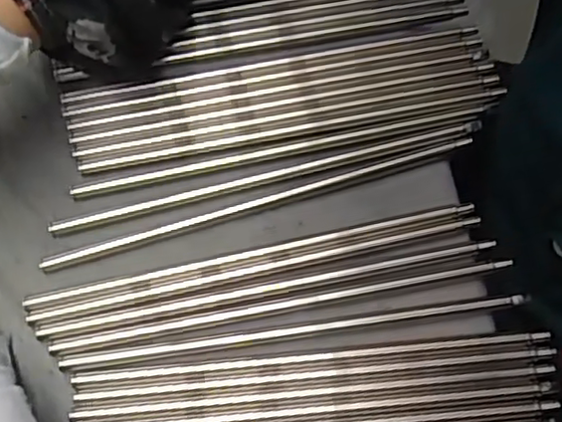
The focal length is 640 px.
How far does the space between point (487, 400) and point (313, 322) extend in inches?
3.49

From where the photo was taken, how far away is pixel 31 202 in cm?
32.6

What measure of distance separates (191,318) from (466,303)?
134 millimetres

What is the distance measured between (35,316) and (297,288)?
0.419 ft

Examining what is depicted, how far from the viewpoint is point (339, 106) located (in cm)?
34.1

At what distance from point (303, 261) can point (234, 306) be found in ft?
0.133

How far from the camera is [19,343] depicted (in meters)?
0.310

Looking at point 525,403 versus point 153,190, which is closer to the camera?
point 525,403

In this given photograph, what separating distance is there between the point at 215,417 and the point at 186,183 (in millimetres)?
117

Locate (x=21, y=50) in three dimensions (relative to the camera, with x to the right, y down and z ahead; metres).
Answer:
(-0.105, -0.065, 0.261)

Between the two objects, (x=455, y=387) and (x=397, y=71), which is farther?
(x=397, y=71)

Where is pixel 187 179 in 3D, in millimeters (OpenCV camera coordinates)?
(-49, -16, 334)

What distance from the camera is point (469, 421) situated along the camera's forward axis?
29.8cm

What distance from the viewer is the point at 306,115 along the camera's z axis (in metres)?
0.339

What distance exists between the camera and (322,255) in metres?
0.319

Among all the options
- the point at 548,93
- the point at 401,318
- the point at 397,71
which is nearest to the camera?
the point at 548,93

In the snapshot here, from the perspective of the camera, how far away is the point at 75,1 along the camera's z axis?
25.6 cm

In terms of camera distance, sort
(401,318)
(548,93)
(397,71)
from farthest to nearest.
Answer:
(397,71), (401,318), (548,93)

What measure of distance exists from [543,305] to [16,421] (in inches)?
9.51

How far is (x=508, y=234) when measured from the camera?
32.1cm

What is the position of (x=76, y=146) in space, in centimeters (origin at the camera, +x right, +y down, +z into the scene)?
(-10.6, -3.3, 33.4)

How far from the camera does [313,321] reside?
0.312 meters
